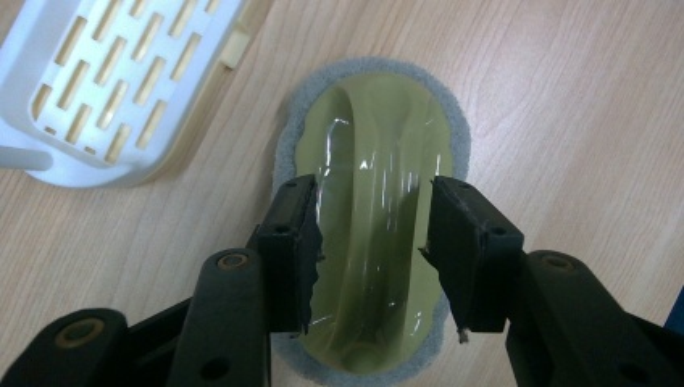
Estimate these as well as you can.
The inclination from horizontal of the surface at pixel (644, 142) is 0 degrees.
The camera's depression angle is 88 degrees.
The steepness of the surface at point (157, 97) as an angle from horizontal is 2 degrees.
